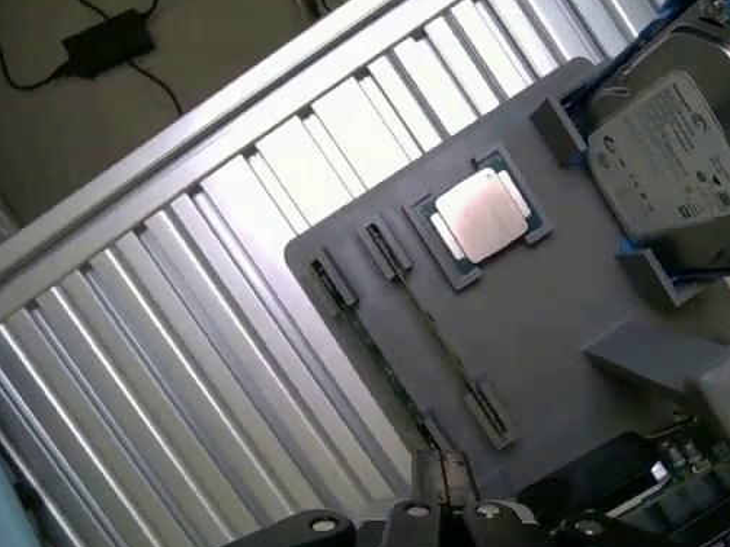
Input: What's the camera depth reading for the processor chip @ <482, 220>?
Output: 312 mm
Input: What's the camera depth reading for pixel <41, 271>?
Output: 350 mm
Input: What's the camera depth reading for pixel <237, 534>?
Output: 340 mm
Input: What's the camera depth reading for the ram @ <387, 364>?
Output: 330 mm
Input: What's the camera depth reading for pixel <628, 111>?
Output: 247 mm
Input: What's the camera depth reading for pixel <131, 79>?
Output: 1218 mm
